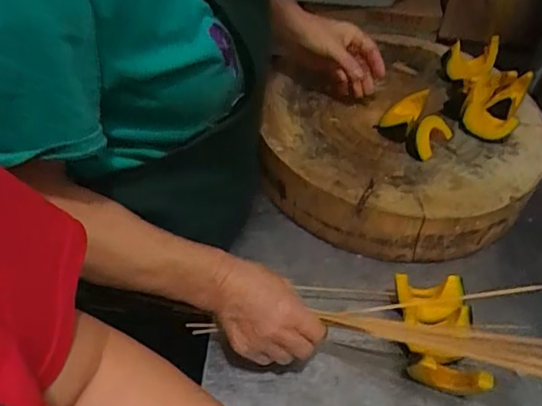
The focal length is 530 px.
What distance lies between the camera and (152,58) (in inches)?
17.18

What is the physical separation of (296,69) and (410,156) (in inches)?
8.48

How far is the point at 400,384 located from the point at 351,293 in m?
0.11

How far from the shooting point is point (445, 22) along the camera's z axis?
4.234 ft

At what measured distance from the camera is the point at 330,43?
686 millimetres

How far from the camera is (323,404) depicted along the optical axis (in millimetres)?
540

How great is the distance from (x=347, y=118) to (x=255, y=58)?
0.15m

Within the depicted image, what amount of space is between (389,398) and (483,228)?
0.770 ft

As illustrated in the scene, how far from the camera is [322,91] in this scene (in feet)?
2.65

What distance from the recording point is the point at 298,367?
22.20 inches

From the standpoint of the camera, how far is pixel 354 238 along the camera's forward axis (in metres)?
0.65

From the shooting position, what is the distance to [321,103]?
75.0 centimetres

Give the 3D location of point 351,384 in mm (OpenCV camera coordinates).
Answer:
(84, 191, 554)

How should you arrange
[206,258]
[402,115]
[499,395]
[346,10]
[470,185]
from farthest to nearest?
[346,10] > [402,115] > [470,185] > [499,395] > [206,258]

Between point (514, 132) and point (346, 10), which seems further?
point (346, 10)

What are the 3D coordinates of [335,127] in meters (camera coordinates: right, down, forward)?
(0.088, -0.103, 0.722)

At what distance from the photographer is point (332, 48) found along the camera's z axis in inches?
27.32

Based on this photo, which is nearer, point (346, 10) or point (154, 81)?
point (154, 81)

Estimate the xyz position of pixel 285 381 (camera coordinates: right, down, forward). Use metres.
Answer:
(0.015, 0.188, 0.555)

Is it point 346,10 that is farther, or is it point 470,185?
point 346,10

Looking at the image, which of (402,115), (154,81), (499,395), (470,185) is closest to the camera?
(154,81)

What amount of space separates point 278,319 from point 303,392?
0.364 ft

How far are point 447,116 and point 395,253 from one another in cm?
21.2
